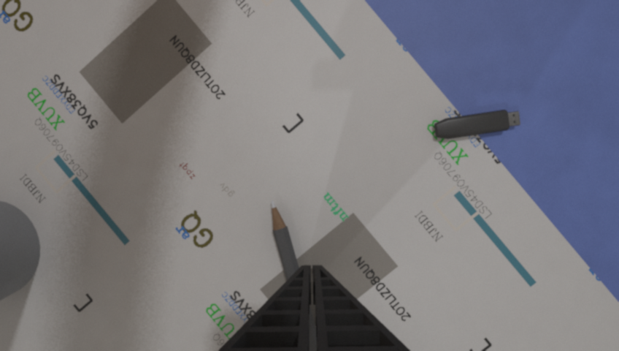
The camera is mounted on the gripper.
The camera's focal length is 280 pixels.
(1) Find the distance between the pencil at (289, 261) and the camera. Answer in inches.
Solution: 6.4 inches.
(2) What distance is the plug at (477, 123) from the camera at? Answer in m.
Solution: 0.157 metres.
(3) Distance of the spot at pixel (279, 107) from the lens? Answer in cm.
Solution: 16.8 centimetres.
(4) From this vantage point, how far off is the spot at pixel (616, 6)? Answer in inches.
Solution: 6.2 inches.
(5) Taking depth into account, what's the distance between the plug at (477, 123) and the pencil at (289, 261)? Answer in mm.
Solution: 130 millimetres.
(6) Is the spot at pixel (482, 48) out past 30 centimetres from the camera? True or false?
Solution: False.
